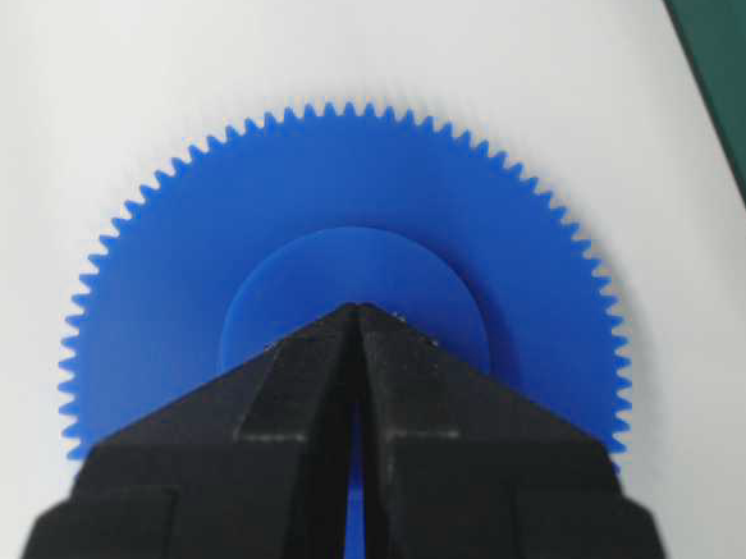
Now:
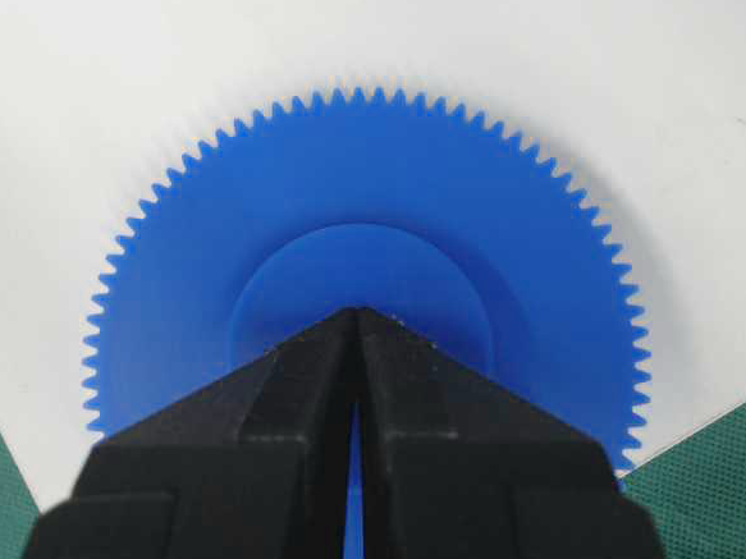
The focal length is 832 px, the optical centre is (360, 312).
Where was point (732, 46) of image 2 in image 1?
out of view
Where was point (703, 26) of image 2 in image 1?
out of view
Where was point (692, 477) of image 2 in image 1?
out of view
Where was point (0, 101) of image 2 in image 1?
out of view
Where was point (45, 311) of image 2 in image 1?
out of view
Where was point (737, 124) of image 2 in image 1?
out of view
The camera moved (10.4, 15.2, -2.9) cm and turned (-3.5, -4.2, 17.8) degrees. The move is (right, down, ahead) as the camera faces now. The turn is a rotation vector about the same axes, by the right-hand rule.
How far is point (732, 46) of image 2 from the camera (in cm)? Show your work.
Same point in image 1: out of view, so can't triangulate
Depth by eye ~ 19.4 cm
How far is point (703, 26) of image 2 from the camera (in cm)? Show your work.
Same point in image 1: out of view, so can't triangulate
Depth by eye ~ 19.5 cm
